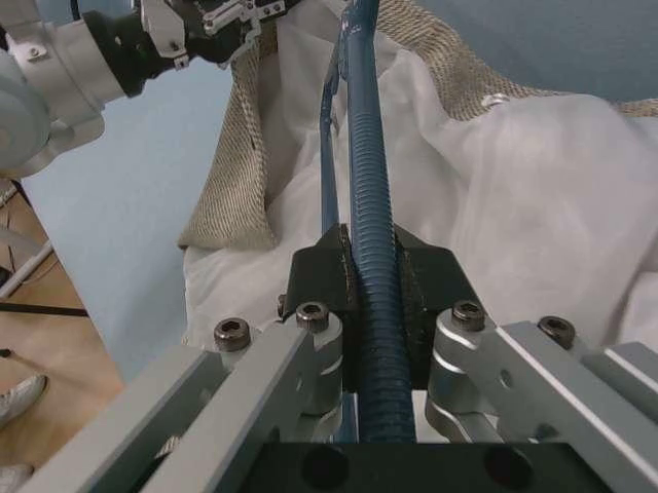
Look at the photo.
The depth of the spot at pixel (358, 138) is 0.170 m.
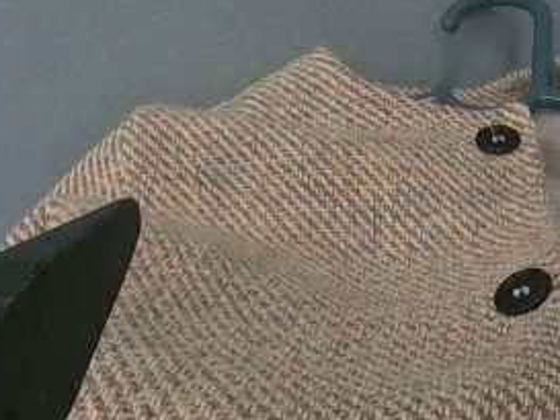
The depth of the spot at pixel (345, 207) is 0.287 m.
